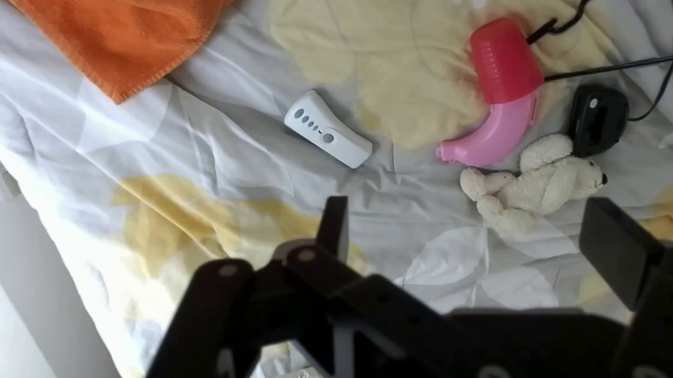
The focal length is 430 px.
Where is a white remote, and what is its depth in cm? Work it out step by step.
Location: (311, 119)
Edges: (294, 102), (360, 164)
Size in pixels = √((360 − 294)² + (164 − 102)²) = 91 px
Real size ≈ 12.9 cm
Distance = focal length × real size / size in pixels = 430 × 12.9 / 91 = 61.0 cm
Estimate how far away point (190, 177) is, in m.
0.60
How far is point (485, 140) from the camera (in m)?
0.60
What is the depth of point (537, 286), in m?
0.77
